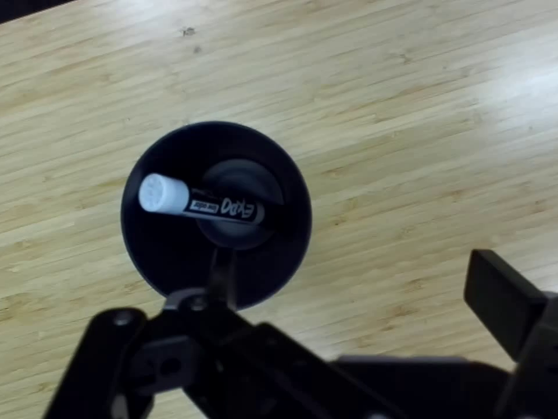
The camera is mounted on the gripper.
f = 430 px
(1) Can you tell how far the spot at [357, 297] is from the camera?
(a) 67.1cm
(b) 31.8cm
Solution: b
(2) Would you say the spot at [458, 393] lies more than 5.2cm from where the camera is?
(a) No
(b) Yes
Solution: b
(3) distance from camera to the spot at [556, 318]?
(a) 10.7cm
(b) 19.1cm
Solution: a
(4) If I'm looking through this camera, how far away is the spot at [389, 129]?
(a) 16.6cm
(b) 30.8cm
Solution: b
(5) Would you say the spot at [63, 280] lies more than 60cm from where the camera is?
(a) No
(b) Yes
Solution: a
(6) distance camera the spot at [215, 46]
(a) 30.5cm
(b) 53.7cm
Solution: a
